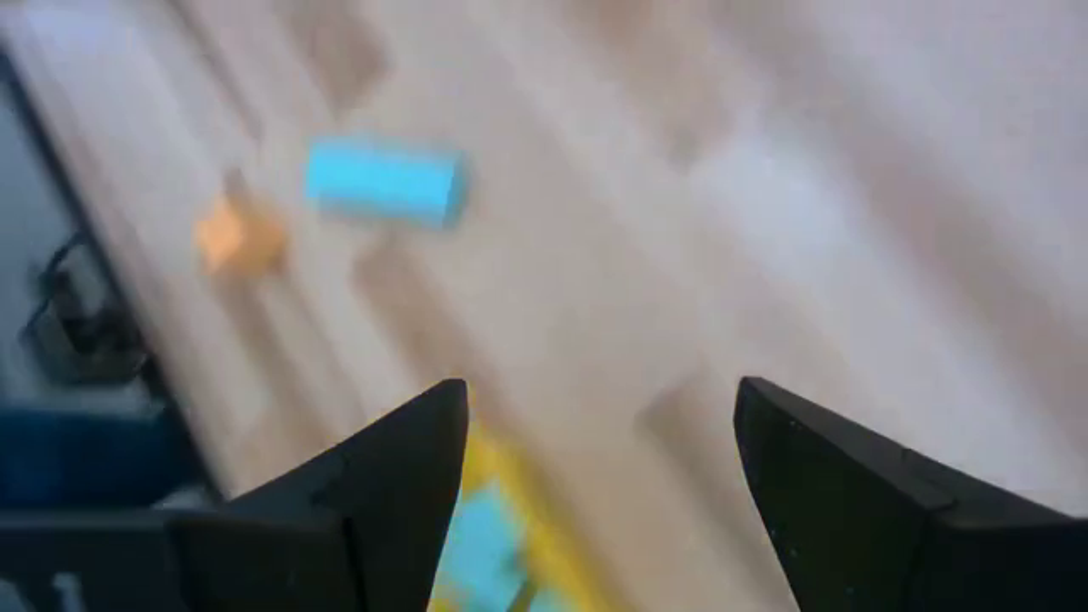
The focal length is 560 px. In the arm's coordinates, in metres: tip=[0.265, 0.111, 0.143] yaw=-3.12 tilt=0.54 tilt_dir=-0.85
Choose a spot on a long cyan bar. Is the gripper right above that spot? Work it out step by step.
Long cyan bar: at (383, 182)
Going straight down, the gripper lands at: (697, 364)
Offset right in the image: about -0.155 m
Offset up in the image: about 0.092 m
Image right, in the arm's axes = (cos(yaw), sin(yaw)) = (cos(-3.12), sin(-3.12)) = (-1.000, -0.022)
Image up, in the arm's axes = (-sin(yaw), cos(yaw)) = (0.022, -1.000)
Move = offset right * image right + offset up * image up = -0.155 * (-1.000, -0.022) + 0.092 * (0.022, -1.000) = (0.157, -0.089) m
Target = tip + move = (0.265, 0.111) + (0.157, -0.089) = (0.422, 0.022) m
Length of the move = sqrt(0.157^2 + (-0.089)^2) = 0.180 m
Lined up (within 0.02 m)? 0.180 >= 0.02, so no
